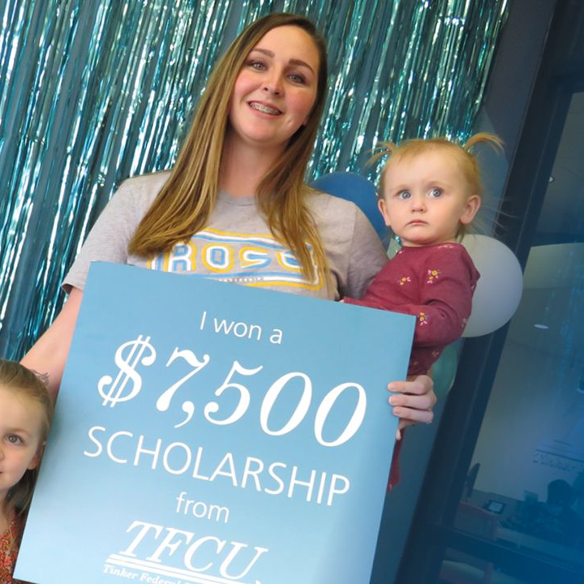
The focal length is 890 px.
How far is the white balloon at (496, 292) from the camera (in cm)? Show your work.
Edge pixels: (480, 234), (480, 337)
Real size ≈ 27.4 cm
Size in pixels = 337 − 234 = 103 px
Depth = focal length × real size / size in pixels = 890 × 27.4 / 103 = 236.8 cm
